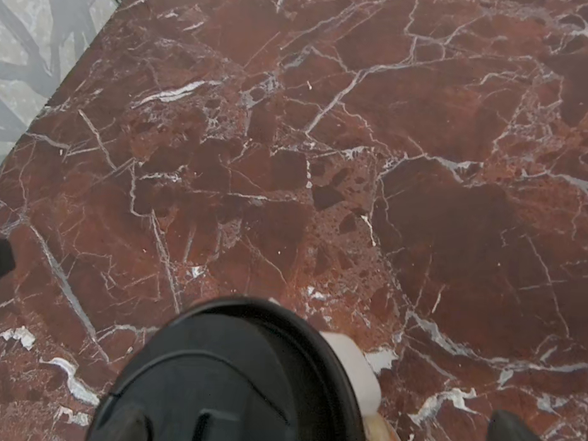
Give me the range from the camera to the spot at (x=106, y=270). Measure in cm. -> 42.0 centimeters
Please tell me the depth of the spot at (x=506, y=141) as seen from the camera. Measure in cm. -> 32.2 centimeters
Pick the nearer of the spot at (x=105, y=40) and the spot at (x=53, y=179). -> The spot at (x=53, y=179)
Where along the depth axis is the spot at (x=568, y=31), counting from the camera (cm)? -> 34.2 centimeters
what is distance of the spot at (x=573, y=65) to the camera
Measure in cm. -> 32.8 centimeters
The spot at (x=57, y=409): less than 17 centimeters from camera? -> Nope
